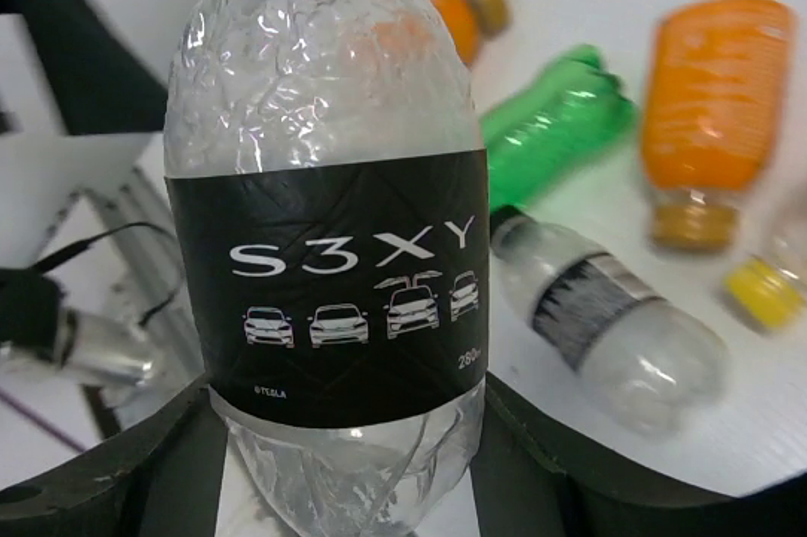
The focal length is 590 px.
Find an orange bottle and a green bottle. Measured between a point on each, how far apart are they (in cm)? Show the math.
Orange bottle: pixel (710, 95), depth: about 28.1 cm
Green bottle: pixel (556, 119), depth: about 34.8 cm
Difference in the image plane: about 5.3 cm
Depth difference = 34.8 - 28.1 = 6.7 cm
Total distance = sqrt(difference in the image plane^2 + depth difference^2) = sqrt(5.3^2 + 6.7^2) = 8.5 cm
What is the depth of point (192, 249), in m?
0.11
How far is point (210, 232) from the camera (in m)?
0.10
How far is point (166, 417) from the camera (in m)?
0.11
